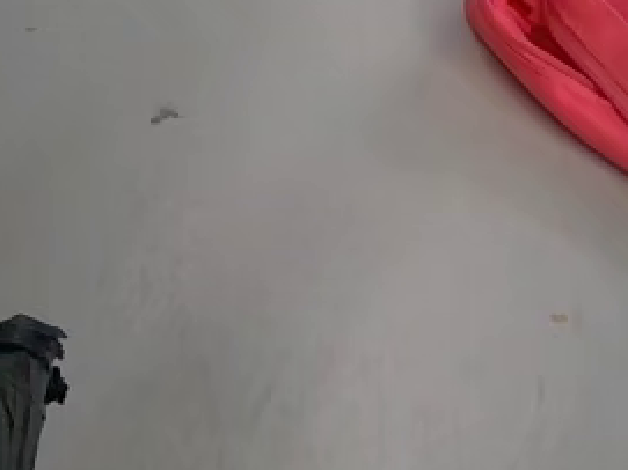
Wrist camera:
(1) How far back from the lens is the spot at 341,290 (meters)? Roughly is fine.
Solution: 0.20 m.
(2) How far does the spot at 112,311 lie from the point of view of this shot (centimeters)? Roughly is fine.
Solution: 18 cm.
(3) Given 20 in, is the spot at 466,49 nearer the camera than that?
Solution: Yes.
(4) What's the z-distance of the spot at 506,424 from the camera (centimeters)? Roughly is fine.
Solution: 18 cm.
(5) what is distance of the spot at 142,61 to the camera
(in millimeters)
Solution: 241 mm.
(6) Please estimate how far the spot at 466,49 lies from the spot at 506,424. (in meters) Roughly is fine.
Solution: 0.13 m.
